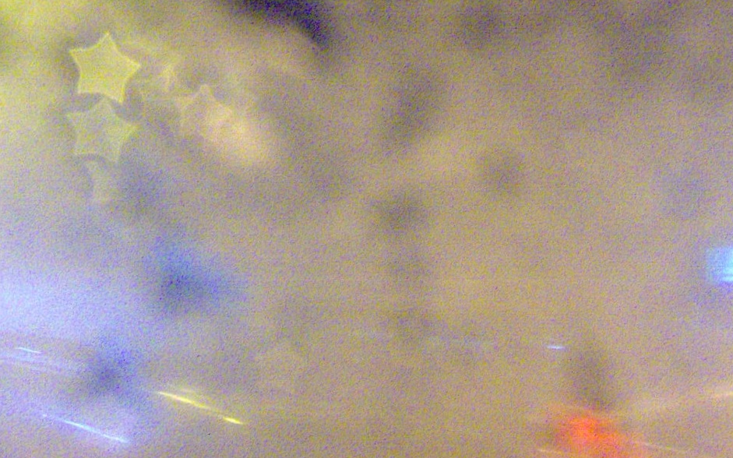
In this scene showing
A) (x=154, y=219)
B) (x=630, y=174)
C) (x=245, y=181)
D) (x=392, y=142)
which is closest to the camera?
(x=630, y=174)

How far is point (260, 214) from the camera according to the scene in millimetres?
11076

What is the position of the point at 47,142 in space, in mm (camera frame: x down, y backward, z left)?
(-1605, -15853, 6045)

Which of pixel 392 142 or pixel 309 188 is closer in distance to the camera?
pixel 392 142

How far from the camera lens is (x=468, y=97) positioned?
8.15 meters

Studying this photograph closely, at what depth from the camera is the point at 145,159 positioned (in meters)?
13.3

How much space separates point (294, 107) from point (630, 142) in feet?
15.9

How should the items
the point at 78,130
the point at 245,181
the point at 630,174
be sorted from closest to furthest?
the point at 630,174, the point at 245,181, the point at 78,130

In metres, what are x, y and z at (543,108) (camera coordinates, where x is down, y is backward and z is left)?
(-1.14, -7.46, -1.73)

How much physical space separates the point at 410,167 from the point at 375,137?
685 mm

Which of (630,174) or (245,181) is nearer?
(630,174)

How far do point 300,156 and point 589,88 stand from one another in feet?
14.4

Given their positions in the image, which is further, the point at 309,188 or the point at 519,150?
the point at 309,188

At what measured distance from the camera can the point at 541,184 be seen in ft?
24.6

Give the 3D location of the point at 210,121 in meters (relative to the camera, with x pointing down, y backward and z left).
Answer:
(-1.50, -11.72, 2.22)

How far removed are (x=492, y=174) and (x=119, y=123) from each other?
26.0 feet

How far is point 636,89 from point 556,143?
962mm

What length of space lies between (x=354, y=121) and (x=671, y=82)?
161 inches

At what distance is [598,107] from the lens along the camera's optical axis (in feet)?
22.9

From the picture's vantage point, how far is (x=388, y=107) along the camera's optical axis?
29.7 feet

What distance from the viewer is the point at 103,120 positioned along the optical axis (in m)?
14.1

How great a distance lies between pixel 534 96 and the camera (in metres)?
7.49

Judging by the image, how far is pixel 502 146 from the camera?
782 centimetres
